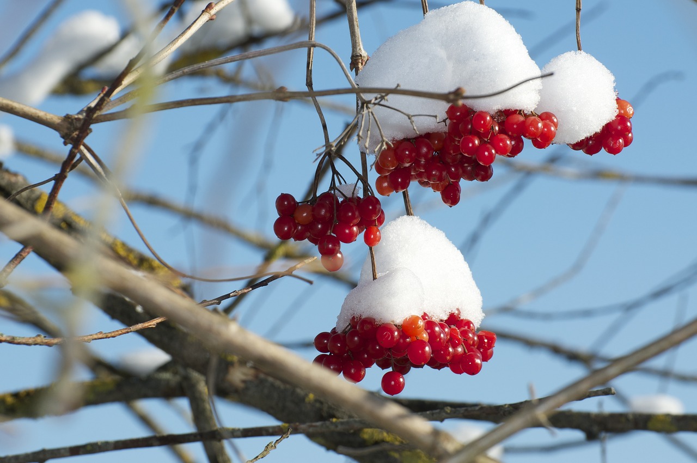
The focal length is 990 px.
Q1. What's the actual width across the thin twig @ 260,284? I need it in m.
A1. 0.002 meters

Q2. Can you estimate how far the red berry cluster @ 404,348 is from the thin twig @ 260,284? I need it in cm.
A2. 6.6 centimeters

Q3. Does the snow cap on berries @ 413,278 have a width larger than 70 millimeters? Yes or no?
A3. no

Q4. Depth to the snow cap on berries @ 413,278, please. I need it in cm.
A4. 39.3 centimeters

